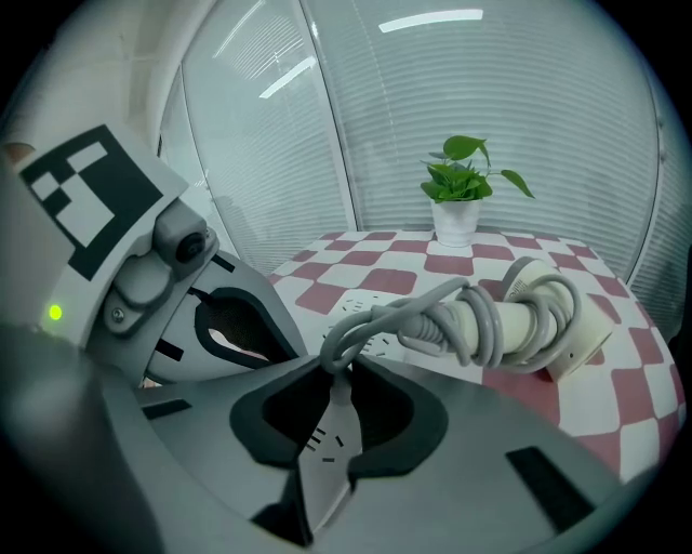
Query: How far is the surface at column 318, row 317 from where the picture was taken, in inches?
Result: 8.7
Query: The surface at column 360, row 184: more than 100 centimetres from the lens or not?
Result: No
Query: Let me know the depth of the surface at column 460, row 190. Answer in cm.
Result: 24.2
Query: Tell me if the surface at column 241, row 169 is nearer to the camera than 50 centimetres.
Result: No
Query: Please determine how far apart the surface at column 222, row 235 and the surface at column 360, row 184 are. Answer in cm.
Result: 124.1
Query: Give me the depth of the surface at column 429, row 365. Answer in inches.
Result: 5.2
